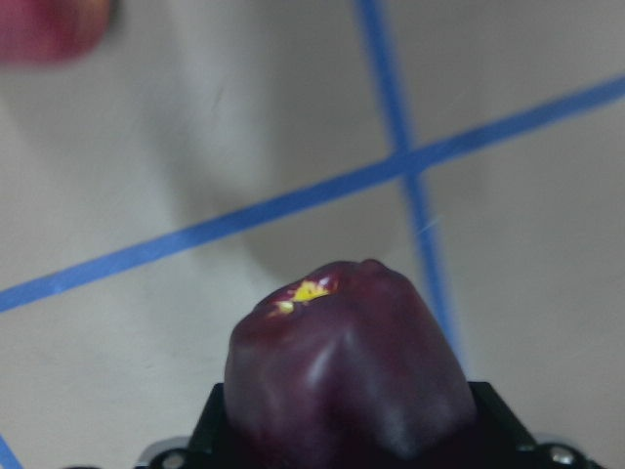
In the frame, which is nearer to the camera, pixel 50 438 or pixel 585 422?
pixel 50 438

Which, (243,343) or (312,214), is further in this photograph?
(312,214)

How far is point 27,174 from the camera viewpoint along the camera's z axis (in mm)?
194

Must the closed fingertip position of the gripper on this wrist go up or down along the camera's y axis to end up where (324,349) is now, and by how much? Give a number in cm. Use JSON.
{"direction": "up", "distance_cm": 2.4}

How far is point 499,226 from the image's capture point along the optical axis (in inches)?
8.55

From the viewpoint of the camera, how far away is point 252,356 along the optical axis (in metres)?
0.139

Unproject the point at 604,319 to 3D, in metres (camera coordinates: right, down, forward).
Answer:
(0.152, 0.044, 0.238)

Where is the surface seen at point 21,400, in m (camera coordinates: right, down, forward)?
(-0.148, 0.083, 0.228)

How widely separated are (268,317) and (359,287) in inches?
1.23

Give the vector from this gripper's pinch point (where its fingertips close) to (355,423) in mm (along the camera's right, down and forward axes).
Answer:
(0, -1, -24)

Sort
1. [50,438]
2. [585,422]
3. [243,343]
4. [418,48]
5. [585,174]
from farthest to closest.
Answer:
[585,422] → [50,438] → [585,174] → [418,48] → [243,343]

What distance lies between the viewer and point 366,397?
0.446 feet

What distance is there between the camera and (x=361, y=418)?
0.446 ft

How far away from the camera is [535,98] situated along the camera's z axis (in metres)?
0.199

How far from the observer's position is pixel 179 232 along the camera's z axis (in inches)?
8.14

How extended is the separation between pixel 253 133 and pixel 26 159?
0.097m

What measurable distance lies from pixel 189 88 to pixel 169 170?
0.118 ft

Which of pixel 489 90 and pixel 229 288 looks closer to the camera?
pixel 489 90

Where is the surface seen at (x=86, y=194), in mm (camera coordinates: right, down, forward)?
(-100, -18, 198)

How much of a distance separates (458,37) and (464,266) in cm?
10.4

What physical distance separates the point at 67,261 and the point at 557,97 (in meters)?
0.232

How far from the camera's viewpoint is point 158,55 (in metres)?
0.183

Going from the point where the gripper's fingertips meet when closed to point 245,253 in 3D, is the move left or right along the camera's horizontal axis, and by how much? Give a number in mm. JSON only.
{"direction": "left", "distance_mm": 45}

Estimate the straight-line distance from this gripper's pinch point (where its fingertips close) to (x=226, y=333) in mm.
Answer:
86

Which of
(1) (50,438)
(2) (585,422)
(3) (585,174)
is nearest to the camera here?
(3) (585,174)

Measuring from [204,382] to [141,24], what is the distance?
16.7 centimetres

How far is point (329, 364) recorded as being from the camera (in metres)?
0.135
